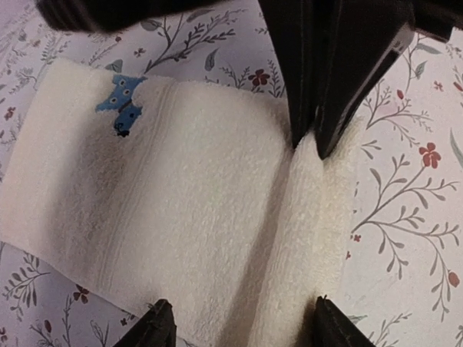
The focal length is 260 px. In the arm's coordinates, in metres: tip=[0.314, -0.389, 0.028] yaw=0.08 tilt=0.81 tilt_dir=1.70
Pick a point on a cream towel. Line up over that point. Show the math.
Cream towel: at (192, 215)
Spot straight below the gripper: (246, 308)
Gap right in the picture ≈ -0.026 m
Gap up in the picture ≈ 0.044 m
Picture right, in the arm's axes = (cos(yaw), sin(yaw)) = (cos(0.08), sin(0.08)) = (0.997, 0.080)
Picture up, in the arm's axes = (-sin(yaw), cos(yaw)) = (-0.080, 0.997)
Move = gap right * picture right + gap up * picture up = -0.026 * (0.997, 0.080) + 0.044 * (-0.080, 0.997) = (-0.029, 0.042) m
New position = tip + move = (0.314, -0.389) + (-0.029, 0.042) = (0.285, -0.347) m
Length of the move = sqrt((-0.029)^2 + 0.042^2) = 0.051 m
Lined up before moving (within 0.02 m)? 0.051 >= 0.02, so no
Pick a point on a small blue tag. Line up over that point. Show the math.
Small blue tag: at (123, 104)
Spot straight below the gripper: (246, 308)
Gap right in the picture ≈ -0.075 m
Gap up in the picture ≈ 0.112 m
Picture right, in the arm's axes = (cos(yaw), sin(yaw)) = (cos(0.08), sin(0.08)) = (0.997, 0.080)
Picture up, in the arm's axes = (-sin(yaw), cos(yaw)) = (-0.080, 0.997)
Move = gap right * picture right + gap up * picture up = -0.075 * (0.997, 0.080) + 0.112 * (-0.080, 0.997) = (-0.084, 0.106) m
New position = tip + move = (0.314, -0.389) + (-0.084, 0.106) = (0.230, -0.283) m
Length of the move = sqrt((-0.084)^2 + 0.106^2) = 0.135 m
Lined up before moving (within 0.02 m)? 0.135 >= 0.02, so no
